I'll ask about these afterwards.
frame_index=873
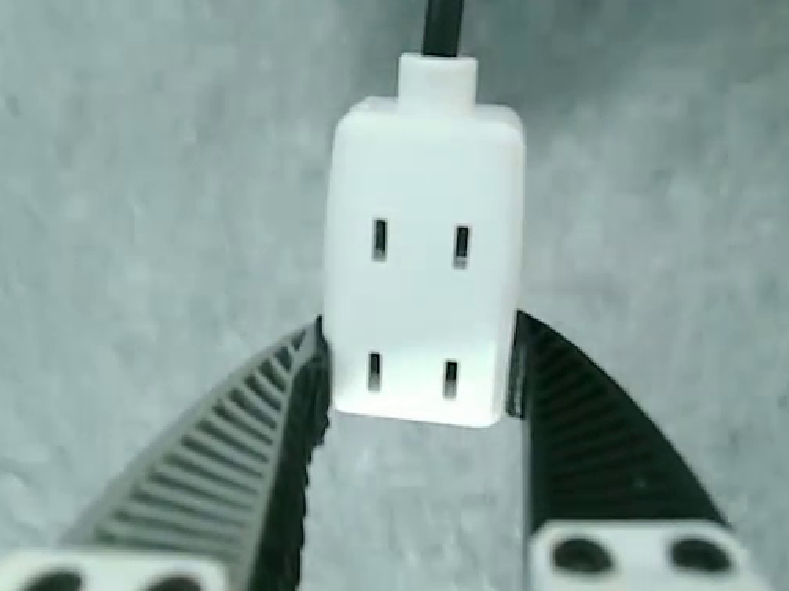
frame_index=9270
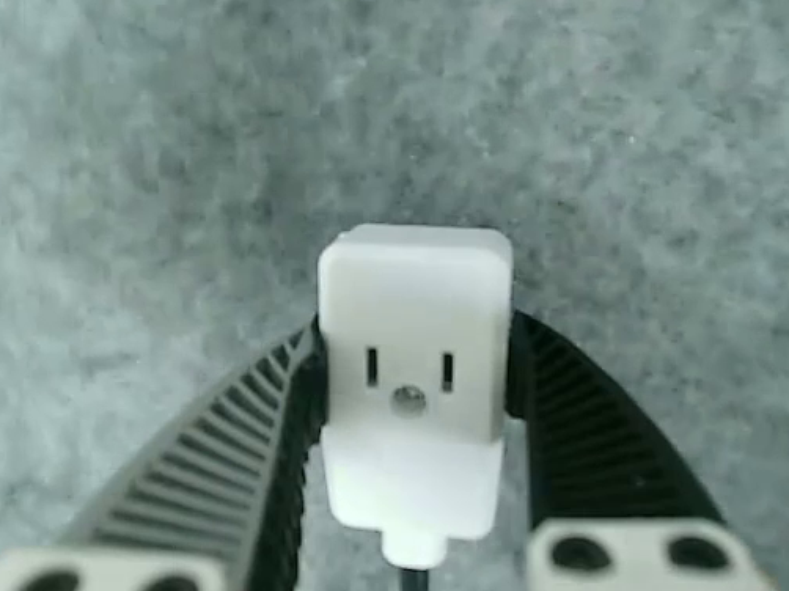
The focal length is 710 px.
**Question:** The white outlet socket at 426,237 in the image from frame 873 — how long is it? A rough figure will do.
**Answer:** Approximately 6 cm

